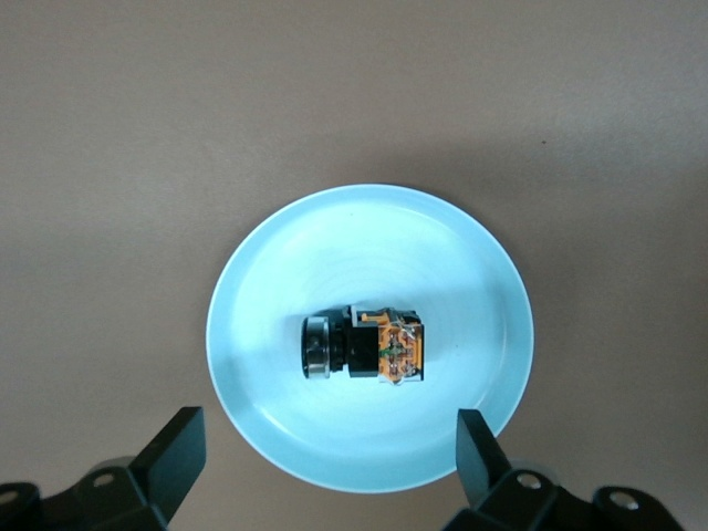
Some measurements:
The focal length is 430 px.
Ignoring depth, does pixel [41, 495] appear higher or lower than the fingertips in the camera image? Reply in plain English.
Pixel [41, 495] is lower in the camera image.
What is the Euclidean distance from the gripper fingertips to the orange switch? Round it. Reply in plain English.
From the fingertips, the distance to the orange switch comes to 3 inches.
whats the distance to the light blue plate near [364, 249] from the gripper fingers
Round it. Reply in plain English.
Straight-line range from the fingertips to the light blue plate: 4 inches.
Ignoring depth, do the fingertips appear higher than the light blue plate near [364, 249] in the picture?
No.
